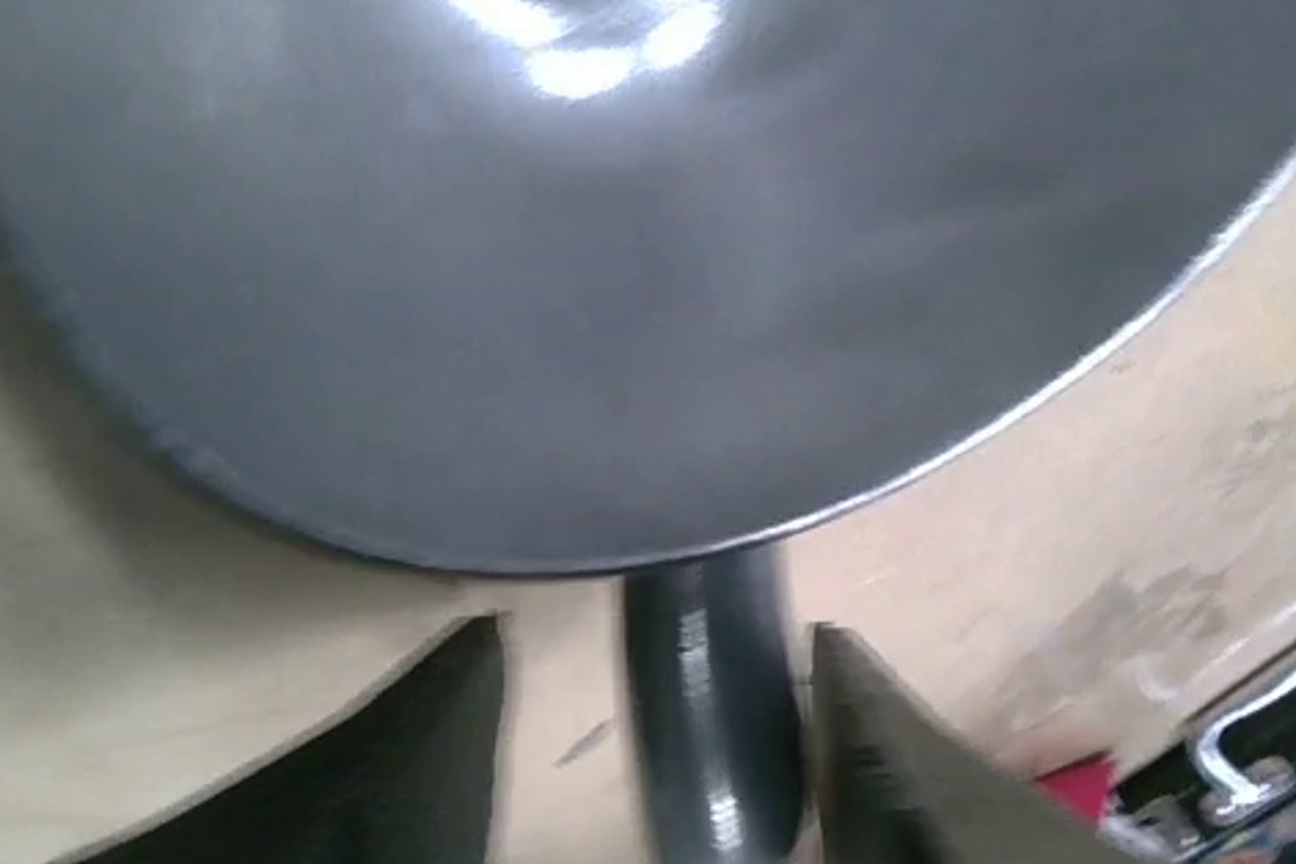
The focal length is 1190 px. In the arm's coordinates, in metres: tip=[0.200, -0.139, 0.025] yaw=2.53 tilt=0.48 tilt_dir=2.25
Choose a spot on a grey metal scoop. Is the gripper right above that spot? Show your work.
Grey metal scoop: at (598, 141)
Where the gripper would land: (653, 647)
Offset right in the image ≈ 0.004 m
Offset up in the image ≈ 0.068 m
Image right, in the arm's axes = (cos(yaw), sin(yaw)) = (cos(2.53), sin(2.53)) = (-0.819, 0.574)
Image up, in the arm's axes = (-sin(yaw), cos(yaw)) = (-0.574, -0.819)
Move = offset right × image right + offset up × image up = 0.004 × (-0.819, 0.574) + 0.068 × (-0.574, -0.819) = (-0.042, -0.053) m
Goal = tip + move = (0.200, -0.139) + (-0.042, -0.053) = (0.158, -0.192) m
Length of the move = √((-0.042)² + (-0.053)²) = 0.068 m
Lined up (within 0.02 m)? 0.068 ≥ 0.02, so no
